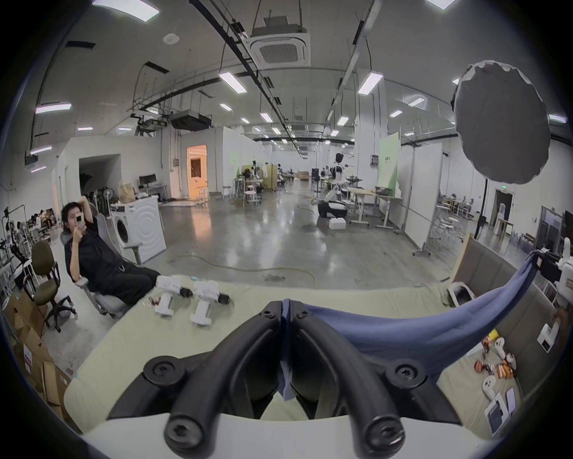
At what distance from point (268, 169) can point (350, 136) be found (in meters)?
3.77

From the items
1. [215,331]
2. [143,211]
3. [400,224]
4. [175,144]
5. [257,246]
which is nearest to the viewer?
[215,331]

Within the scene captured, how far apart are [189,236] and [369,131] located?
19.944ft

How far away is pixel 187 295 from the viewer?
743 millimetres

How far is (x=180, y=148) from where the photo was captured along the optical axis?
5.91 m

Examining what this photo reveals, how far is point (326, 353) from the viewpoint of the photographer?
5.8 cm

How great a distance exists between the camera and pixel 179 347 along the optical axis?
47.5 centimetres

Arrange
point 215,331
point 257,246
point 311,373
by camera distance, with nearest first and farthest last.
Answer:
1. point 311,373
2. point 215,331
3. point 257,246

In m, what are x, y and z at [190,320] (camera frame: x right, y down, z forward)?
(-0.402, 0.380, 0.576)

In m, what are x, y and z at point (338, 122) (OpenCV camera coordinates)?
(2.152, -4.424, 5.839)

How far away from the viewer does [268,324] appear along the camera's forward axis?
0.08 meters

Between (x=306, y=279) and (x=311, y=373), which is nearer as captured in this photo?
(x=311, y=373)

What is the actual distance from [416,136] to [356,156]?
2991mm

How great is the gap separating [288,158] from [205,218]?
4.45 metres

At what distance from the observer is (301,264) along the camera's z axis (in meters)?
2.06

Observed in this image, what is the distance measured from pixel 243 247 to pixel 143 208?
1.55 meters

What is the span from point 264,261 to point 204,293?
1485mm

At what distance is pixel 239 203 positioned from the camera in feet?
17.67

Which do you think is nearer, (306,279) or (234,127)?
(306,279)

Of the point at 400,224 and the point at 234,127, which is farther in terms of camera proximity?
the point at 234,127

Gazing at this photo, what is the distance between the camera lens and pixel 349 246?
2.59 m

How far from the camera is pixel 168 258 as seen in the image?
2.00 m

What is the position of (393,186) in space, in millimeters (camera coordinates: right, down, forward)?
(2322, -938, 3121)
